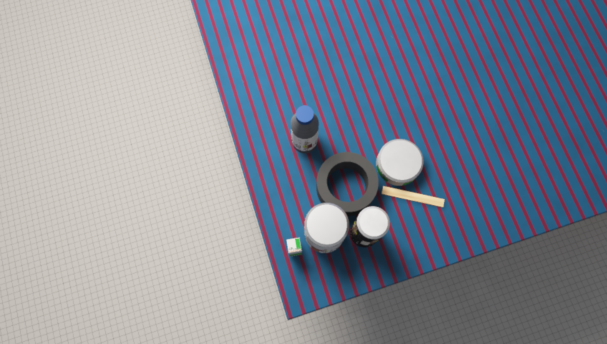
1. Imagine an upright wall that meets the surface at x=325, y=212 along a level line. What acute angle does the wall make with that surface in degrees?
Around 90°
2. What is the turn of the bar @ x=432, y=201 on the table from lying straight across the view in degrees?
Around 13°
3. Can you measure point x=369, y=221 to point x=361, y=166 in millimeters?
Around 143 mm
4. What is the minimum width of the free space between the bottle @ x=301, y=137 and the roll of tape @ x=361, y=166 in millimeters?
Around 40 mm
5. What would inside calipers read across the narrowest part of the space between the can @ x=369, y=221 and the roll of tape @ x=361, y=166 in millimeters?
Around 12 mm
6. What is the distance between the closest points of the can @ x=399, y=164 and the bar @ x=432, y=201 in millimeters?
Around 6 mm
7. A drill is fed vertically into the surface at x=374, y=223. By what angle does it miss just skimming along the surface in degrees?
Around 90°
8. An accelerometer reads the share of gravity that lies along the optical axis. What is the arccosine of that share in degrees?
Around 15°
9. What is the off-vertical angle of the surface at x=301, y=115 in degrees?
Around 89°
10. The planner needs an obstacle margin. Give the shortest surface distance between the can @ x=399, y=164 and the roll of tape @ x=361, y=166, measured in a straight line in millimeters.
Around 13 mm
